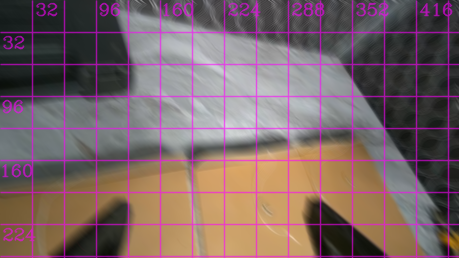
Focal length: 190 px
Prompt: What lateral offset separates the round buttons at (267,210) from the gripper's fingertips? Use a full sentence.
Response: I need to move sideways to line up with the round buttons at (267,210), and the move is 3.0 in right.

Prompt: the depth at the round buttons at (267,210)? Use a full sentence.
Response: The camera is separated from the round buttons at (267,210) by 12.3 in.

